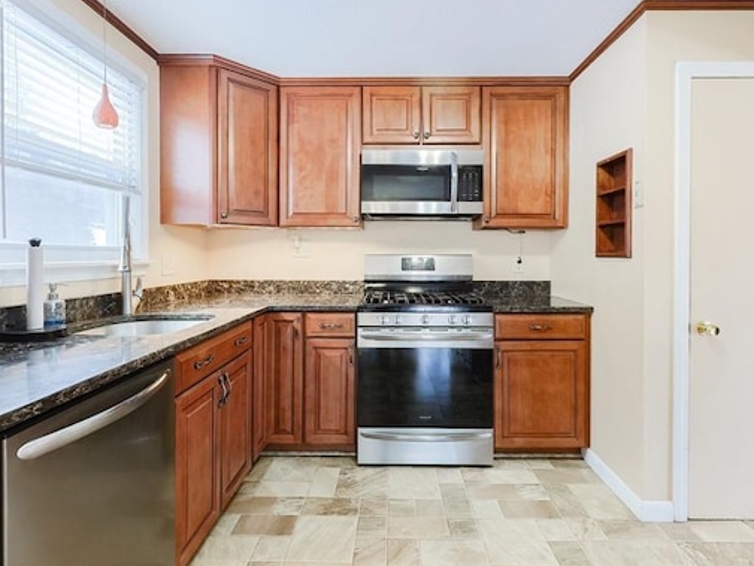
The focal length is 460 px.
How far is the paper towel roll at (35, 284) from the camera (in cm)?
155.0
